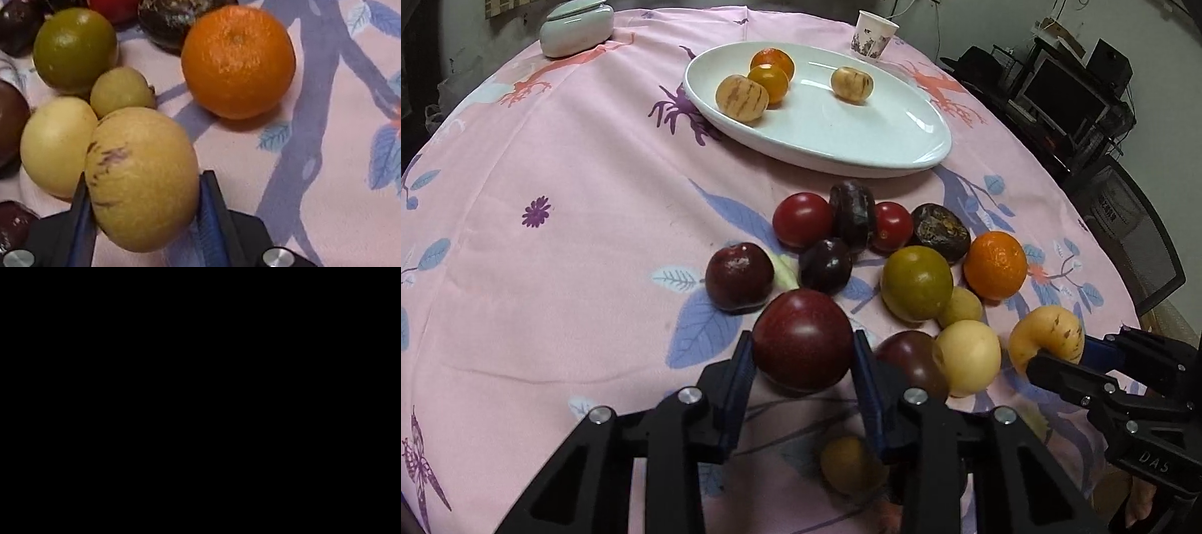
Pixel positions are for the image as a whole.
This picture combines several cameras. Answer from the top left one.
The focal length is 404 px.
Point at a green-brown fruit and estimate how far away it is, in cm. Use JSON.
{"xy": [75, 48], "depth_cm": 17.1}
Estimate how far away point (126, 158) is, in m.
0.11
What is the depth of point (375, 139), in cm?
14.8
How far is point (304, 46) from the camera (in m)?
0.19
